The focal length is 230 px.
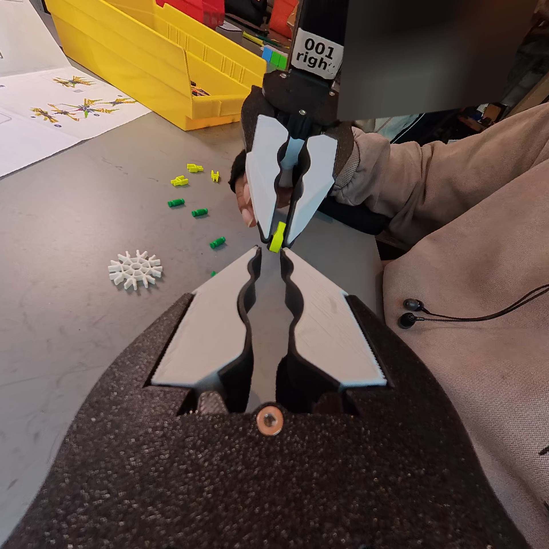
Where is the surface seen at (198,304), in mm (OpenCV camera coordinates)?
(-30, 12, 91)

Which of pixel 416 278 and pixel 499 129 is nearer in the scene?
pixel 416 278

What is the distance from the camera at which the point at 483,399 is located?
0.515 feet

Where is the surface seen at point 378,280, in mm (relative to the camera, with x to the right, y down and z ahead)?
(136, 8, 301)

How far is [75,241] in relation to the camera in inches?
7.53

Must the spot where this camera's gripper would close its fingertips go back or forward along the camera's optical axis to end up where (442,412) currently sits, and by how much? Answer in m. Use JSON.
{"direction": "back", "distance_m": 0.095}

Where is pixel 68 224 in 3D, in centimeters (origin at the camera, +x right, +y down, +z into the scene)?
(-17.8, -4.3, 19.9)

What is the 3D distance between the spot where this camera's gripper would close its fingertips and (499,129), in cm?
34.7

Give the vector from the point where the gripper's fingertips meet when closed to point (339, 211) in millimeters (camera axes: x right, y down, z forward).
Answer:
(100, -83, 203)

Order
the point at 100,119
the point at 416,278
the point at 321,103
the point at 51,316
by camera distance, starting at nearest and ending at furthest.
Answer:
the point at 51,316, the point at 321,103, the point at 416,278, the point at 100,119

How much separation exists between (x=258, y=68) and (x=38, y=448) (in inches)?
23.15

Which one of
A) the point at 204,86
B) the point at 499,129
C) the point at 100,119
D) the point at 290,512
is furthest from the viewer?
the point at 204,86

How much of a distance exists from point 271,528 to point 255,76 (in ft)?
1.951

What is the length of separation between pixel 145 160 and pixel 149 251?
157mm

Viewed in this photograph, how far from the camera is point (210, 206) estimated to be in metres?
0.278

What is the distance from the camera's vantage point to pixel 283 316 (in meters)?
0.214

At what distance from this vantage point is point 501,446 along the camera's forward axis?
145 millimetres

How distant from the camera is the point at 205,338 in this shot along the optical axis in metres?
0.077

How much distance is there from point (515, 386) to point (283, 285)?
0.183 m

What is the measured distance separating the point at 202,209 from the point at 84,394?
193mm

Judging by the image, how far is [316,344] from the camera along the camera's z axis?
7.5cm

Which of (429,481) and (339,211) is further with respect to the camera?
(339,211)

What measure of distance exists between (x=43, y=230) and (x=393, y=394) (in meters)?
0.263

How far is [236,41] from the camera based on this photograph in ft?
2.397

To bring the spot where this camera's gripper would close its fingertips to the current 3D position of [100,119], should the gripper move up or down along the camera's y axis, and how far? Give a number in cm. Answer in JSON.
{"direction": "up", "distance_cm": 19.7}

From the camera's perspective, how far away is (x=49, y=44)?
346 millimetres

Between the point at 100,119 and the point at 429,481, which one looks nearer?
the point at 429,481
